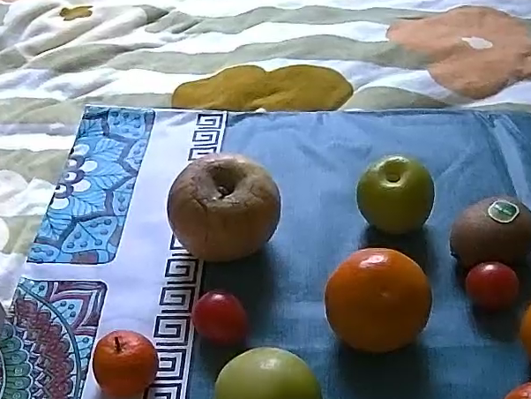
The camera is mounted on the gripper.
Suppose this picture is shown in an ordinary, unmirrored preview. Does the kiwi appear on the right or left side of the brown wrinkled apple?
=> Right
If this camera image were flipped horizontally once, which side of the brown wrinkled apple would the kiwi be on: right or left?
=> Left
